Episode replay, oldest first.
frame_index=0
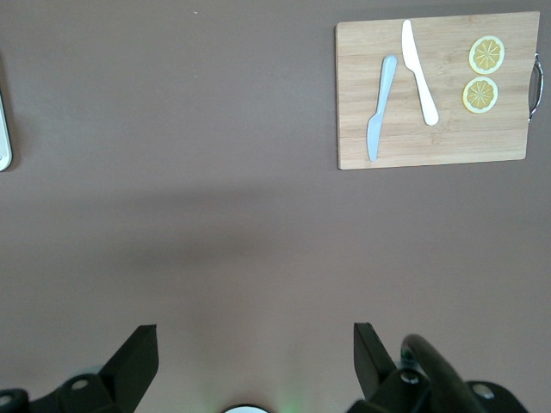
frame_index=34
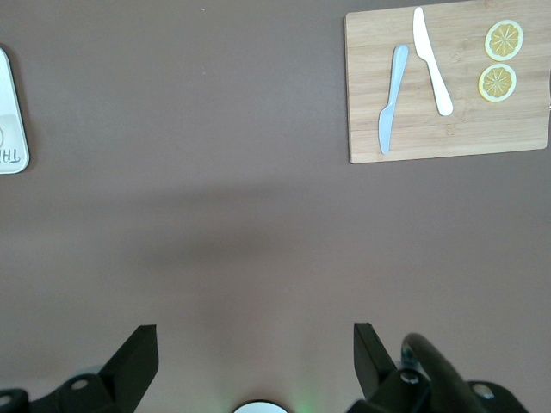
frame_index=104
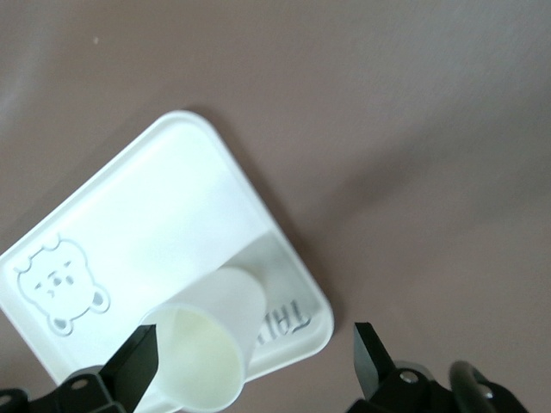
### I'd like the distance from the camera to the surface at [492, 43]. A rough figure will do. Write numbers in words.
one hundred ninety-eight millimetres

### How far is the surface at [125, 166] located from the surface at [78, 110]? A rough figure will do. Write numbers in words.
sixty-three millimetres

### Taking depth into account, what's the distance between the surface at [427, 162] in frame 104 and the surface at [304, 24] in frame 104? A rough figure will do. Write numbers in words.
one hundred twenty-four millimetres

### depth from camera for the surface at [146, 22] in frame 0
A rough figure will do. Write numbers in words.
five hundred forty millimetres

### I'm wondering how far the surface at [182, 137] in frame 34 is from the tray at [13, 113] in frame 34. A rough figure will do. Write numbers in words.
two hundred ninety-seven millimetres

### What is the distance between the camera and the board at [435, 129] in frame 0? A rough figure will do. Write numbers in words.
five hundred sixty-eight millimetres

